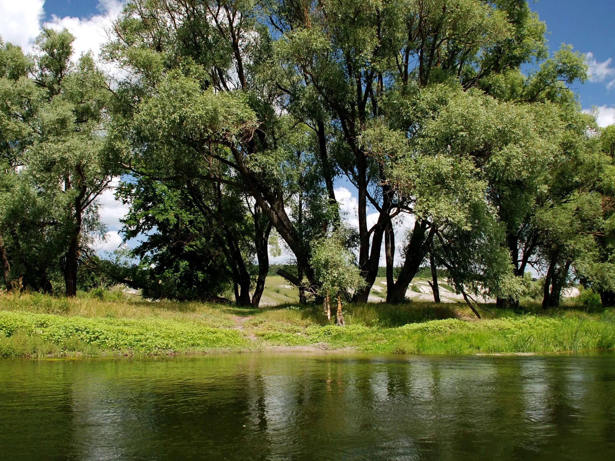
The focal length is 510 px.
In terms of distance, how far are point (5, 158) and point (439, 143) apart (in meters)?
25.3

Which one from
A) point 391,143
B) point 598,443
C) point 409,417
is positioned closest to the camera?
point 598,443

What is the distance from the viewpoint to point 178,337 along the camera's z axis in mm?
17205

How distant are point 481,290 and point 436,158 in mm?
7973

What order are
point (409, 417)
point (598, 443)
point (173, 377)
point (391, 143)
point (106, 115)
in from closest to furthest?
point (598, 443) → point (409, 417) → point (173, 377) → point (391, 143) → point (106, 115)

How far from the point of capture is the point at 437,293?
33.4 meters

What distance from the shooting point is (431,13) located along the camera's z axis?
25.0 m

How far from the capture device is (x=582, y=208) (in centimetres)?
2949

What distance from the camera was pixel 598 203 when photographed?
2945 cm

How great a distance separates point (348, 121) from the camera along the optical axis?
28.0m

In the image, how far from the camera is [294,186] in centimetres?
2785

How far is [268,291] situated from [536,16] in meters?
30.5

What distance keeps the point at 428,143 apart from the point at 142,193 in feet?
66.5

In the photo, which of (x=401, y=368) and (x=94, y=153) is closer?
(x=401, y=368)

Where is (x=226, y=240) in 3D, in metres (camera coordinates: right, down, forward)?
(-5.60, 0.72, 35.45)

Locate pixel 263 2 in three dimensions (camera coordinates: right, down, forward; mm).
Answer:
(-2382, -12479, 28115)

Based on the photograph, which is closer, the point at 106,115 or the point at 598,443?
the point at 598,443

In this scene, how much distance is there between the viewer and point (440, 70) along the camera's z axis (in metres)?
26.1

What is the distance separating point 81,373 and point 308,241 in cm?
1669

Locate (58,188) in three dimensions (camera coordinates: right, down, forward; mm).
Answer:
(-13917, -2373, 28568)

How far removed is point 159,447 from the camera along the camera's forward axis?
578 cm

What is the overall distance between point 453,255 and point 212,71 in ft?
50.8

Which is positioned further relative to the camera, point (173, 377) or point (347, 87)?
point (347, 87)
